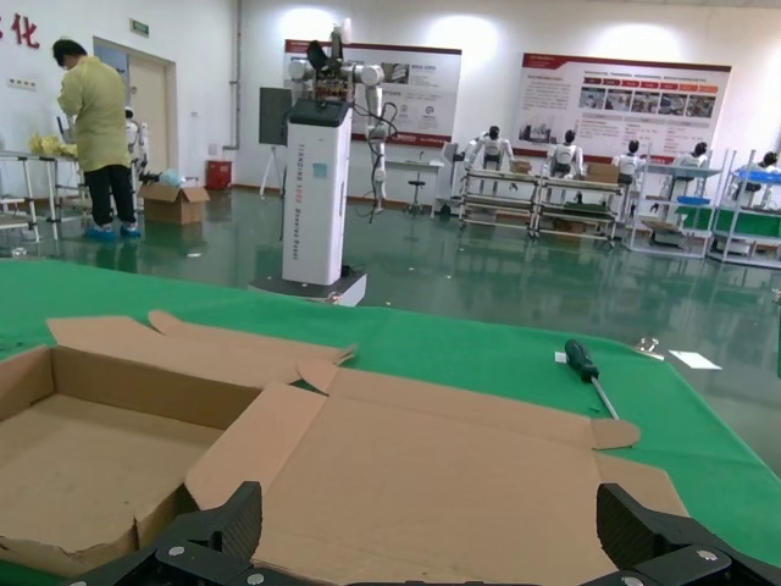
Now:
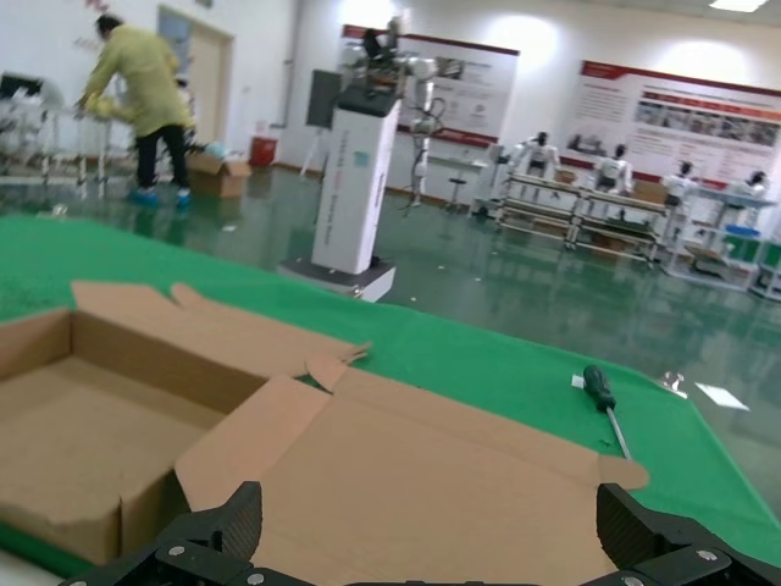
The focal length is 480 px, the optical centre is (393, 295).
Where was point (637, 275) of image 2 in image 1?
[601, 254]
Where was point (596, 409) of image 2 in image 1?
[581, 380]
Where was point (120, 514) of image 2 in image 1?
[136, 534]
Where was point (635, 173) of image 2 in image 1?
[586, 157]
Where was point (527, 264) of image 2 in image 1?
[495, 256]
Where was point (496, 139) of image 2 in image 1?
[449, 138]
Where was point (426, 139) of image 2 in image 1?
[382, 145]
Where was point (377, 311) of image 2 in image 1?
[357, 315]
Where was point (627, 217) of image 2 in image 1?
[585, 200]
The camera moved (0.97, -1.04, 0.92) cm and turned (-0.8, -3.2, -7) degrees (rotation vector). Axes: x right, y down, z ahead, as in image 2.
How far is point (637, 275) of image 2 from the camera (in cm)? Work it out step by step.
Same point in image 1: (601, 254)
Lens distortion: small
With the camera's turn undone = (601, 254) rotated by (0.8, 3.2, 7) degrees = (638, 274)
Parallax in x = 638 − 637 = 1 px, too small to triangulate
Estimated depth ≈ 524.3 cm
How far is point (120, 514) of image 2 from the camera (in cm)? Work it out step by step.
Same point in image 1: (136, 534)
Lens distortion: small
With the camera's turn undone = (136, 534) rotated by (0.8, 3.2, 7) degrees = (145, 489)
Parallax in x = 145 − 120 = 25 px
Pixels from centre = 145 − 393 = -248 px
Depth = (focal length × move right − pixels from centre × move ahead) ÷ parallax = (480 × 0.97 − (-248) × 0.92) ÷ 25 = (465.6 − (-228.16)) ÷ 25 = 693.76 ÷ 25 = 27.8 cm
